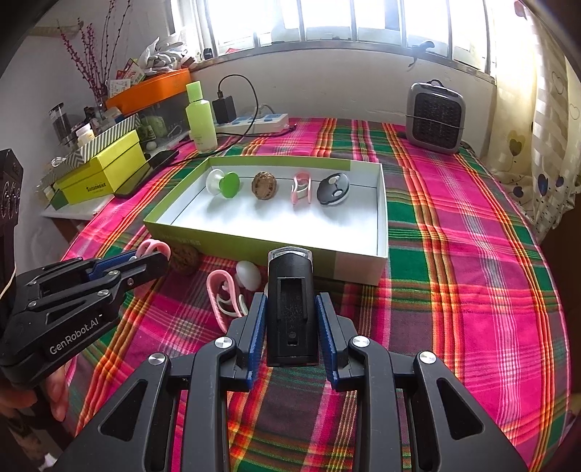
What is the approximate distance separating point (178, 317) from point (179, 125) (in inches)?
25.43

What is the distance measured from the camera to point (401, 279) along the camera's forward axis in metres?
0.17

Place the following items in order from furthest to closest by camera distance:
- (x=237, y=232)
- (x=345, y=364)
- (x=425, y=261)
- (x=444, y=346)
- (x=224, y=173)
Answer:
1. (x=224, y=173)
2. (x=237, y=232)
3. (x=425, y=261)
4. (x=444, y=346)
5. (x=345, y=364)

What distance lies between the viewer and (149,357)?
63 mm

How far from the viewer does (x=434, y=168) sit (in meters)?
0.30

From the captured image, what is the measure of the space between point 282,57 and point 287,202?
518mm

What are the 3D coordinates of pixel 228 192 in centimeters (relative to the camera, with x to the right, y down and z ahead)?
(-7.5, -6.4, 26.8)

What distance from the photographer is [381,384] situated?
55 millimetres

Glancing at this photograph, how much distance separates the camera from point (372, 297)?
165mm

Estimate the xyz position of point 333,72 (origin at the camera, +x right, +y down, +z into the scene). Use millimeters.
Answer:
(123, -467, 469)

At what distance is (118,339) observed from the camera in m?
0.15

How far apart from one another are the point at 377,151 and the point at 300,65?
38.0cm

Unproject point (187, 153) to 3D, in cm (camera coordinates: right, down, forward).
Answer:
(-22.7, -20.4, 43.7)

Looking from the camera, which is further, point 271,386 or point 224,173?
point 224,173

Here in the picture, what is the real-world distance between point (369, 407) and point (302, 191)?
9.00 inches

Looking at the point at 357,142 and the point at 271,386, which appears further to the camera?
the point at 357,142

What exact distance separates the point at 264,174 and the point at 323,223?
0.295 ft

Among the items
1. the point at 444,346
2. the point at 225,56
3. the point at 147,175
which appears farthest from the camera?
the point at 225,56

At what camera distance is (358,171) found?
0.828 ft

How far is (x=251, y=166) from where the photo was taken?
290 mm

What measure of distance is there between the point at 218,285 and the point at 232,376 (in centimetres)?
10.9

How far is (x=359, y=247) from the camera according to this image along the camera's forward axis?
200mm
